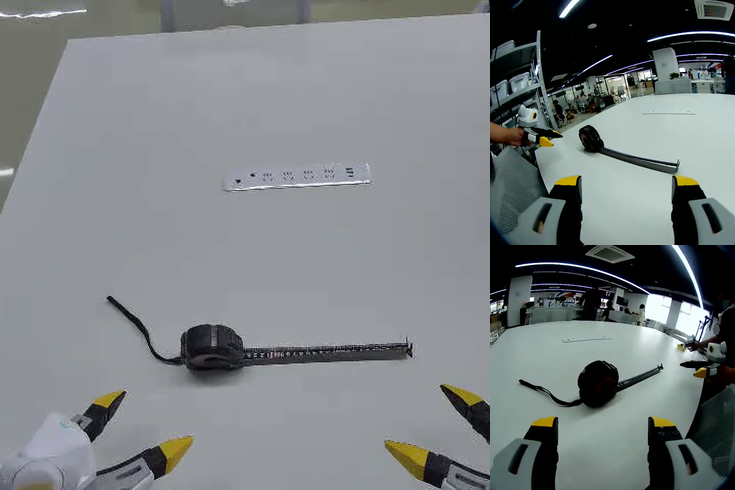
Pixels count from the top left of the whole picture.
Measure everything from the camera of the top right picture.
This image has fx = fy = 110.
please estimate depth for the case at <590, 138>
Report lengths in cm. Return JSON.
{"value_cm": 34.1}
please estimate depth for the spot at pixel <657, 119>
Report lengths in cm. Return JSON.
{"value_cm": 46.3}
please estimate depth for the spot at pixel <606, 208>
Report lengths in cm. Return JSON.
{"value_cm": 15.2}
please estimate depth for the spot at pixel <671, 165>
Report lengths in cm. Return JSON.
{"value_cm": 18.2}
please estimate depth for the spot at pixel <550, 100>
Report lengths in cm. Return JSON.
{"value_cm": 509.0}
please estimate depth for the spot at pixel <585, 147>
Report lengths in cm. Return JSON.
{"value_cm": 39.1}
